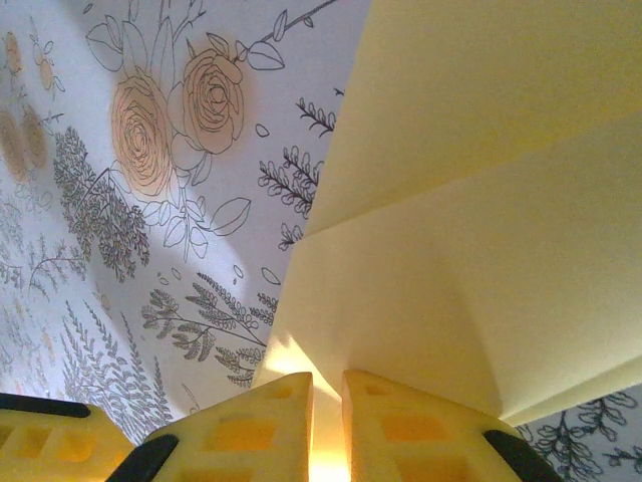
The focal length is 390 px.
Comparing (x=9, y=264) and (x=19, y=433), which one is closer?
(x=19, y=433)

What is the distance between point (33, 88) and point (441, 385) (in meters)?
0.212

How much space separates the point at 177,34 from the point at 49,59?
3.72 inches

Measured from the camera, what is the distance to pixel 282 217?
0.096m

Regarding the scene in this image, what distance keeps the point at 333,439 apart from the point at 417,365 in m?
0.037

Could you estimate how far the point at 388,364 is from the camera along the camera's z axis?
0.271 ft

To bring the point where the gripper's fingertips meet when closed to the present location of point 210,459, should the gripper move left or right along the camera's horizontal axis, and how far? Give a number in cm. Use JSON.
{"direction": "left", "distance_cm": 1.8}

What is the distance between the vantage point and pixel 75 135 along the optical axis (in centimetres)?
16.1

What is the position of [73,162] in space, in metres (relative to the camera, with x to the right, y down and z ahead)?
(-0.109, -0.034, 0.169)

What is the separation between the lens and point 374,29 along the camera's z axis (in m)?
0.069

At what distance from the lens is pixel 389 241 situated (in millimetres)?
76

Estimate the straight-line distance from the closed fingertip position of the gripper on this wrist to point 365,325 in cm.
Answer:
2.1

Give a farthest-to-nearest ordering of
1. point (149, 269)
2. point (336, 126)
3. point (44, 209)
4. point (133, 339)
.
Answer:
point (44, 209) → point (133, 339) → point (149, 269) → point (336, 126)

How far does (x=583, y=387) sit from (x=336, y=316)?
0.048 metres

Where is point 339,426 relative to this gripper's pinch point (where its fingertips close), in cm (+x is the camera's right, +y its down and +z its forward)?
(0.3, 1.1, 0.5)

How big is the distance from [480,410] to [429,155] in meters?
0.048

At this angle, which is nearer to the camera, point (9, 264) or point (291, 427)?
point (291, 427)

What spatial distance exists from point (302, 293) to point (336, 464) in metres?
0.046

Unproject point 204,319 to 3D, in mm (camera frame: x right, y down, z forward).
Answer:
(-40, 26, 129)

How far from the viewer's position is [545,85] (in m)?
0.055

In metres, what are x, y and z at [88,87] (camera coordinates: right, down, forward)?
(-0.088, -0.057, 0.145)

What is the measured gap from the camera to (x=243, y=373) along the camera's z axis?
0.122 meters

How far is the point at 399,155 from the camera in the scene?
2.80 inches

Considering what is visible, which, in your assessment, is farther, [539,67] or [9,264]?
[9,264]

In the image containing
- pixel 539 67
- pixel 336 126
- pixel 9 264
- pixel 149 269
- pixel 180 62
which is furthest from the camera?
pixel 9 264

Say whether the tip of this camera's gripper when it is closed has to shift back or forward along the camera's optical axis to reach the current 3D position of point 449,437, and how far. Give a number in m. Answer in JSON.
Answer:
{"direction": "back", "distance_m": 0.031}

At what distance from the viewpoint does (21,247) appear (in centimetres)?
25.3
